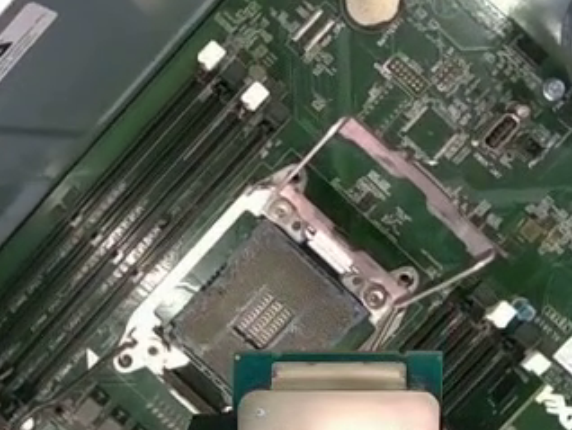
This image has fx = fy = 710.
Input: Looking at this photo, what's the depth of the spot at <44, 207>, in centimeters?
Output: ~27 cm
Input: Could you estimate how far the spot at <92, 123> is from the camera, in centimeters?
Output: ~25 cm
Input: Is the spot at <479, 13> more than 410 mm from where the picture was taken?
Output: no
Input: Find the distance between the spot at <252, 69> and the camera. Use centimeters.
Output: ~26 cm
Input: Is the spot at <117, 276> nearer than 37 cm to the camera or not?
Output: yes
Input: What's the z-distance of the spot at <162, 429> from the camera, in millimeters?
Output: ~277 mm
